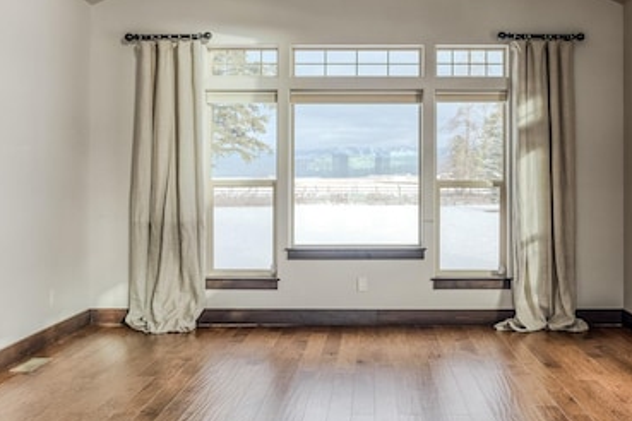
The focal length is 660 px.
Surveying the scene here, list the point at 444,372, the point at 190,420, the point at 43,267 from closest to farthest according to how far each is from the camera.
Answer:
1. the point at 190,420
2. the point at 444,372
3. the point at 43,267

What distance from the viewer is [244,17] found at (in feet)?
17.9

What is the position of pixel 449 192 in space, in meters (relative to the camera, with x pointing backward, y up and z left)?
(-5.47, 0.15, -1.12)

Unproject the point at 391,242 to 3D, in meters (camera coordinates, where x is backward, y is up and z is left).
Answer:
(-5.56, -0.26, -0.64)

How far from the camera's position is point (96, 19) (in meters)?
5.59

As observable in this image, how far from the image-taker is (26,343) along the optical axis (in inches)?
188

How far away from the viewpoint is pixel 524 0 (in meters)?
5.26

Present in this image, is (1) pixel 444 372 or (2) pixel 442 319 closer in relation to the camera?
(1) pixel 444 372

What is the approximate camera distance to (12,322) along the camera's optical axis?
4.60 m

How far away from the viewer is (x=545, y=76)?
5.16 m

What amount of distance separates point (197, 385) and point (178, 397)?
0.72 feet

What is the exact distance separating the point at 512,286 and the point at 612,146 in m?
1.42

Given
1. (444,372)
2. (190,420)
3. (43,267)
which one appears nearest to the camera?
(190,420)

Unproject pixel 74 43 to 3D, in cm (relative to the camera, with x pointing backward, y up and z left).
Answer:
(-531, 132, 189)

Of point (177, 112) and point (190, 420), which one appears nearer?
point (190, 420)

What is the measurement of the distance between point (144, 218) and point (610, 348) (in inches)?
145

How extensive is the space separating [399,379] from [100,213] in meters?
2.96

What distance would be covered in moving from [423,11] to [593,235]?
2.32 m

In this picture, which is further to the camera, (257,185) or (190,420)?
(257,185)

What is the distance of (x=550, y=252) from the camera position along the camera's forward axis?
520cm

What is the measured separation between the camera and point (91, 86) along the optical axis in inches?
221

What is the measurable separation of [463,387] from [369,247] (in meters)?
1.84

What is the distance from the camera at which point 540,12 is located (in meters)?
5.25
